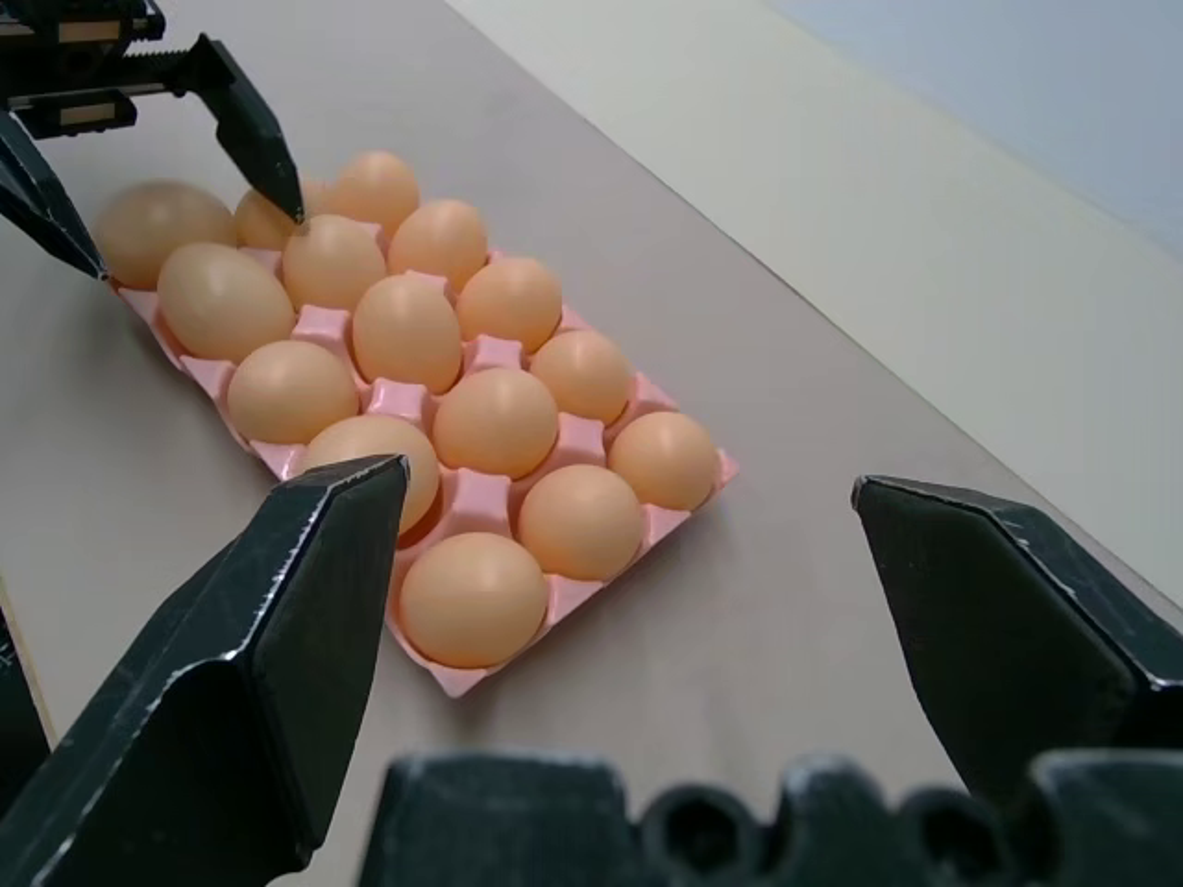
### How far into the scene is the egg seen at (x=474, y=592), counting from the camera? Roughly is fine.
20 centimeters from the camera.

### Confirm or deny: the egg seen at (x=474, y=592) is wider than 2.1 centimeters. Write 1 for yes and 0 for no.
1

